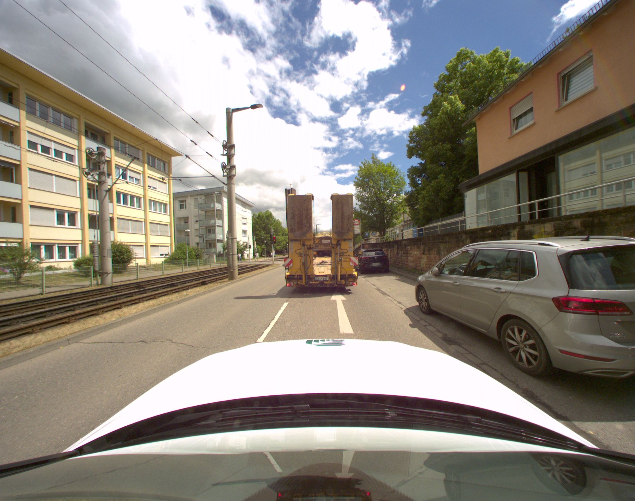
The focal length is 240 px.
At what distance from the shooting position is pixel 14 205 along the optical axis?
650 inches

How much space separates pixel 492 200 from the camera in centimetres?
1107

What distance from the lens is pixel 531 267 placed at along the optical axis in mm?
2818

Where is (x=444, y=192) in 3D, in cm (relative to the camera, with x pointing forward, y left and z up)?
(1442, -745, 338)

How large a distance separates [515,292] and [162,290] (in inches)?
509

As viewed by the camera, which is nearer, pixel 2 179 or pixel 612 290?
pixel 612 290

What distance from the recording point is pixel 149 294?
9.04 meters

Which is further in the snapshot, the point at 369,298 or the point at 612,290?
the point at 369,298

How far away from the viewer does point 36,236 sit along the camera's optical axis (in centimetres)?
1711

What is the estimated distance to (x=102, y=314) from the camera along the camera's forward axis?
21.6ft

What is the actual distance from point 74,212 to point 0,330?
1979 centimetres

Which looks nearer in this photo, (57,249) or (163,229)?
(57,249)

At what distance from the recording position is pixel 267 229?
6845 cm

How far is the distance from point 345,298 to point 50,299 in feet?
39.4

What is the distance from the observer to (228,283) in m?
10.9

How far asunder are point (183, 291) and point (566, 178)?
14.8 m

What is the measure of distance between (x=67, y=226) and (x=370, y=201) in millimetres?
26320

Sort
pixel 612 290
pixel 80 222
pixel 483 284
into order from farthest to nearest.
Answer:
1. pixel 80 222
2. pixel 483 284
3. pixel 612 290

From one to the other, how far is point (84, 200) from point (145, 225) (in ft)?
20.8

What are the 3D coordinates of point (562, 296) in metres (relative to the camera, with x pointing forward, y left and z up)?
(2.45, -2.48, -0.49)

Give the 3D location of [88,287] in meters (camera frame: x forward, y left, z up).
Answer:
(12.67, 12.45, -2.00)

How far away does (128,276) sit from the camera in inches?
712

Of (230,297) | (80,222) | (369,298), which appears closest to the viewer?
(369,298)
